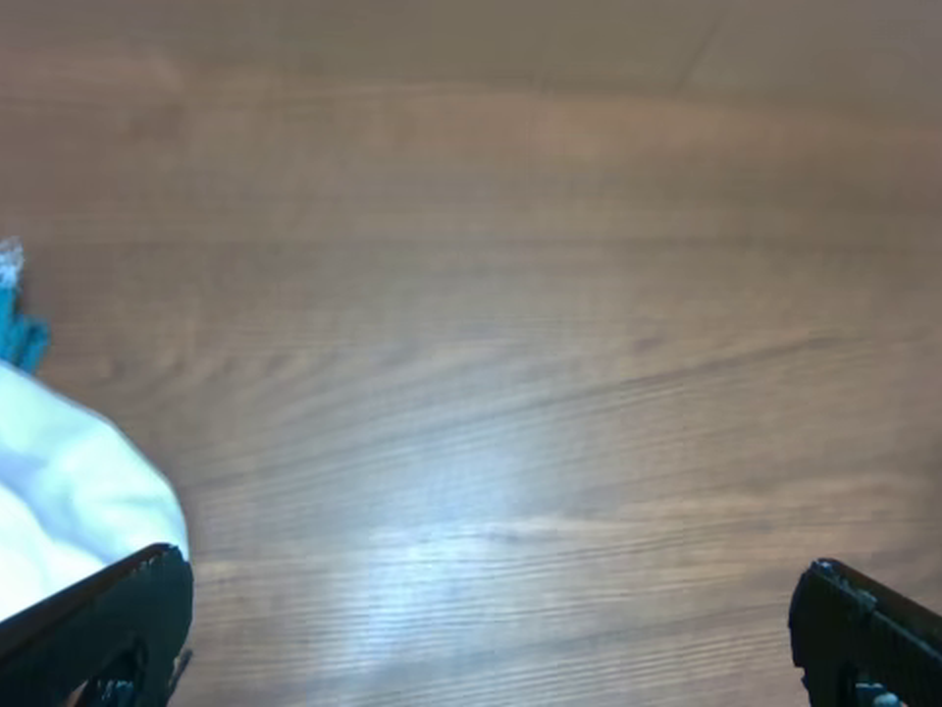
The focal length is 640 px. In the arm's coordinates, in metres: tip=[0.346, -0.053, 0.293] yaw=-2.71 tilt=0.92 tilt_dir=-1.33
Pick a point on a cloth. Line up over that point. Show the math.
Cloth: at (16, 497)
Spot straight below the gripper: (364, 632)
Offset right in the image ≈ -0.150 m
Offset up in the image ≈ 0.045 m
Image right, in the arm's axes = (cos(yaw), sin(yaw)) = (cos(-2.71), sin(-2.71)) = (-0.908, -0.418)
Image up, in the arm's axes = (-sin(yaw), cos(yaw)) = (0.418, -0.908)
Move = offset right × image right + offset up × image up = -0.150 × (-0.908, -0.418) + 0.045 × (0.418, -0.908) = (0.155, 0.022) m
New position = tip + move = (0.346, -0.053) + (0.155, 0.022) = (0.501, -0.031) m
Length of the move = √(0.155² + 0.022²) = 0.157 m
Lined up before moving (within 0.02 m)? 0.157 ≥ 0.02, so no
